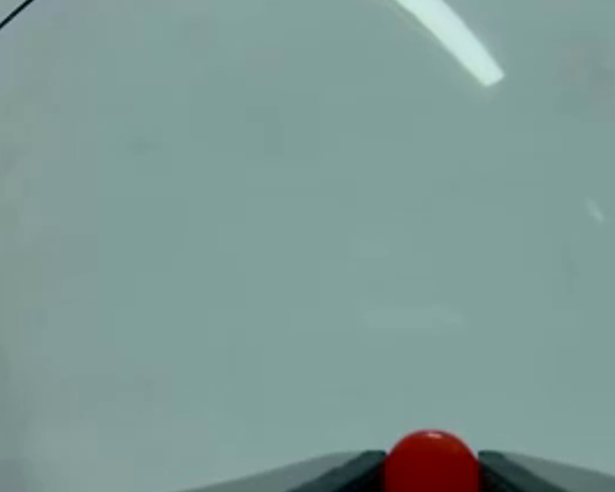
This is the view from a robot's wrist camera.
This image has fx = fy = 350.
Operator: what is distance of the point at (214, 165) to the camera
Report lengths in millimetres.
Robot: Approximately 190 mm.
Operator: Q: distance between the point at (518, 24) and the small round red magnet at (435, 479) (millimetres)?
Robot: Approximately 217 mm.
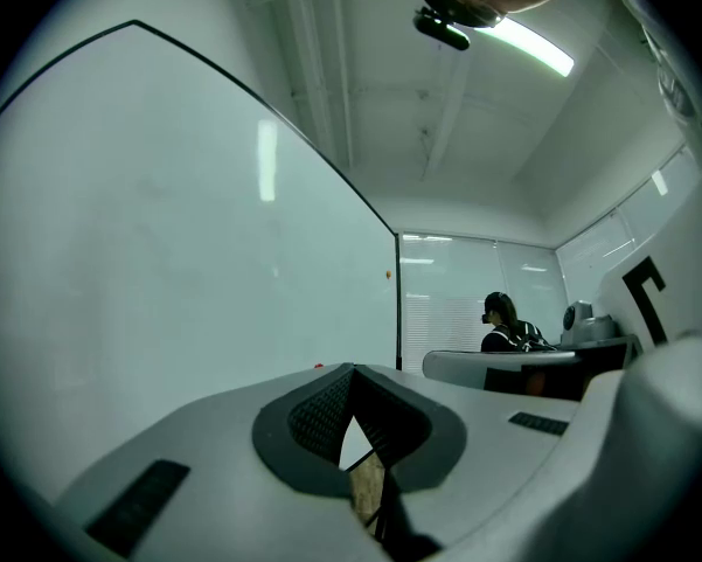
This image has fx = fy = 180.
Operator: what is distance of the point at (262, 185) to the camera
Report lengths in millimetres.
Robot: Approximately 287 mm.
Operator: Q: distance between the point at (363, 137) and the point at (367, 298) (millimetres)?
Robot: Approximately 2388 mm.
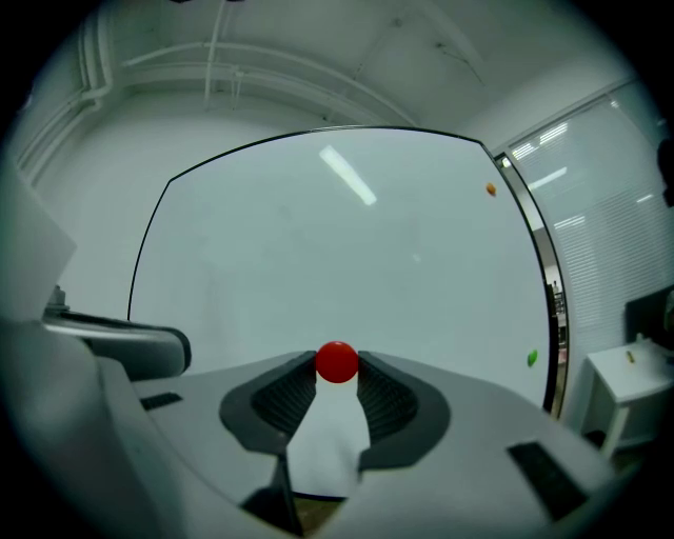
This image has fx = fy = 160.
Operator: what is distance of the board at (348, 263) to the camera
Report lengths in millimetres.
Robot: Approximately 258 mm.
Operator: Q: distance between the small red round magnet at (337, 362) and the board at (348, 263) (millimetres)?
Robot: Approximately 176 mm.
